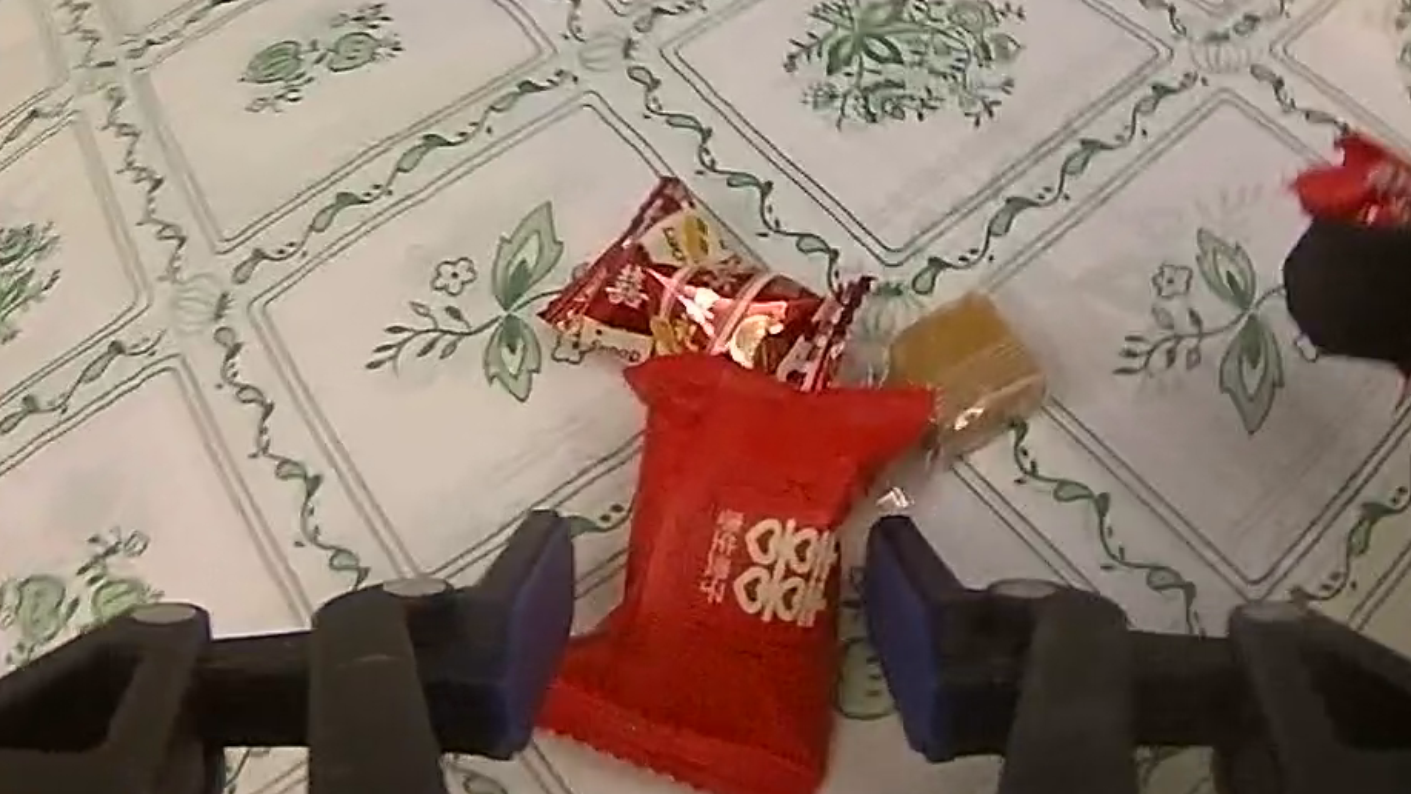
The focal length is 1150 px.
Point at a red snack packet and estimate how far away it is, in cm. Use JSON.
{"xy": [708, 679], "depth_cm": 15.1}
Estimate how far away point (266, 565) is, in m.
0.181
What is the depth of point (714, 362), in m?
0.181
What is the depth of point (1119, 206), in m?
0.209
